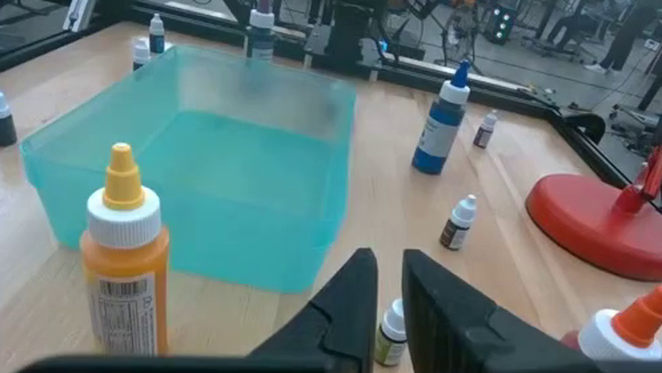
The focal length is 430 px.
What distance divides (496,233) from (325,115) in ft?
0.68

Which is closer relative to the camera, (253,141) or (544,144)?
(253,141)

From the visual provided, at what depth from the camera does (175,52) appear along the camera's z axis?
432 mm

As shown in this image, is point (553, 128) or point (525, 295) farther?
point (553, 128)

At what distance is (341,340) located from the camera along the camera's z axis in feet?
0.20

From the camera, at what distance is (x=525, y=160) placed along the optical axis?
1.838ft

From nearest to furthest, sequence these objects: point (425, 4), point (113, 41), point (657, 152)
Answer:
1. point (657, 152)
2. point (425, 4)
3. point (113, 41)

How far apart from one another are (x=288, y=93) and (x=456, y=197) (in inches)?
8.02

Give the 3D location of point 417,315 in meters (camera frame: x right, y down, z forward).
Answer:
(0.017, 0.026, 0.086)

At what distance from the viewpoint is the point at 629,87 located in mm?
4542

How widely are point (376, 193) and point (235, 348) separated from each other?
212 millimetres

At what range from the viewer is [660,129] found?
415 mm

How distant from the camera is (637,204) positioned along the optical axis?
41.7 centimetres

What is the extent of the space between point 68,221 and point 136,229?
0.373 feet

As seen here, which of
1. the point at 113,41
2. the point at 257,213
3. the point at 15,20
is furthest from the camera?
the point at 15,20

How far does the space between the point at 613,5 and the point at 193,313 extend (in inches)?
218.82

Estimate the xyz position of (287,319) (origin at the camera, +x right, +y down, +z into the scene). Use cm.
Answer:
(-2.6, 8.0, 26.0)

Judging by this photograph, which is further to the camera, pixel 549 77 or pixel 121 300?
pixel 549 77

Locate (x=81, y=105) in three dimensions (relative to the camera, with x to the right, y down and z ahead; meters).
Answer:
(-0.165, -0.053, 0.293)

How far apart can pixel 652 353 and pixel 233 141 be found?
14.36 inches

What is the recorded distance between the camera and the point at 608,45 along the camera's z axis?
4.64 meters

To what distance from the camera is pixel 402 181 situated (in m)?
0.44

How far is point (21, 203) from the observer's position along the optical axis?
294 mm
